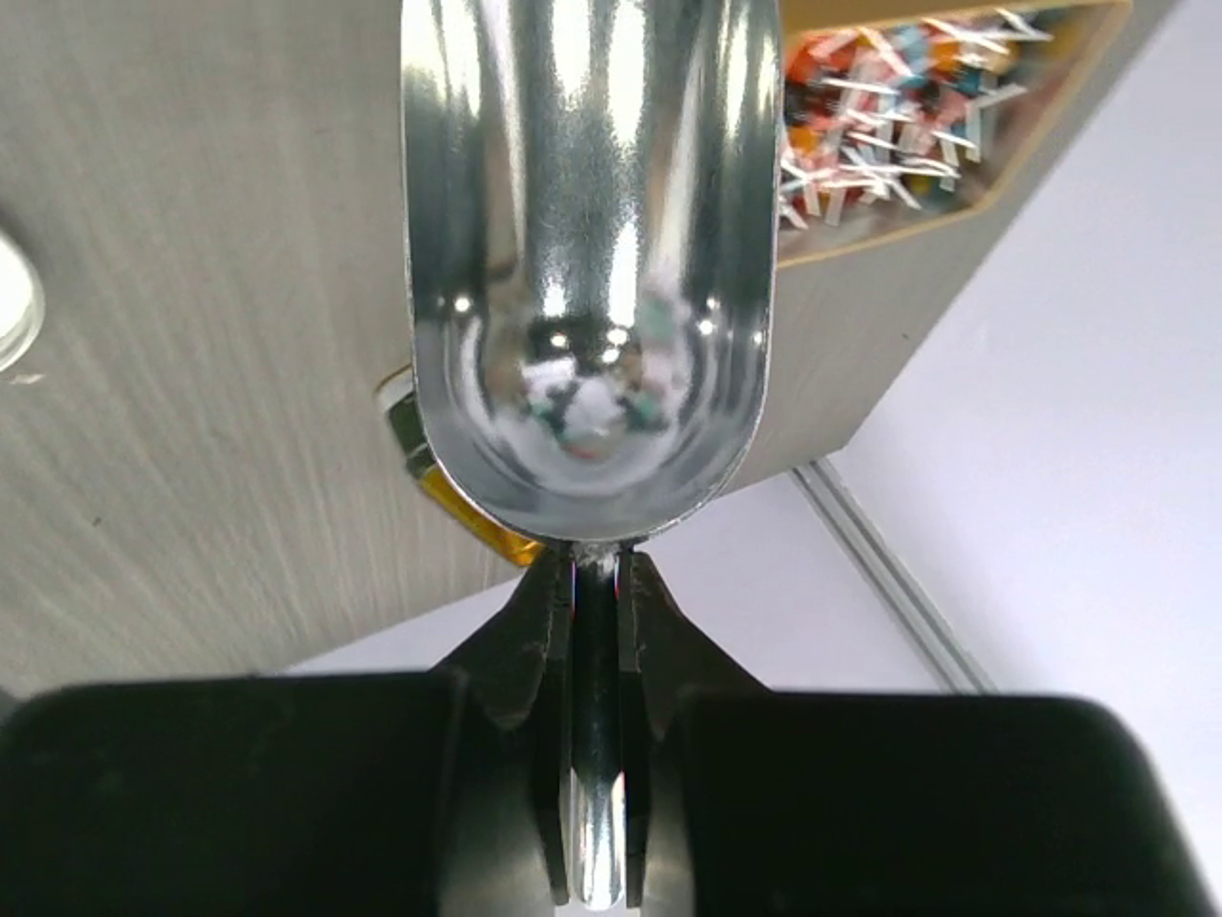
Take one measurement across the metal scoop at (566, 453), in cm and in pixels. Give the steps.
Real size ≈ 5.4 cm
Edge pixels: (436, 453), (743, 453)
Apparent size = 743 - 436 = 307 px
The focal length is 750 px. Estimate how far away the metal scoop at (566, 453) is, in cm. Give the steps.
Distance = focal length × real size / apparent size = 750 × 5.4 / 307 = 13.2 cm
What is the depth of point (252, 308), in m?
0.288
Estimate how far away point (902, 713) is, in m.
0.033
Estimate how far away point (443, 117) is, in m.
0.124
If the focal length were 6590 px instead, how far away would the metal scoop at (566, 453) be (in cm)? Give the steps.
Distance = focal length × real size / apparent size = 6590 × 5.4 / 307 = 115.9 cm
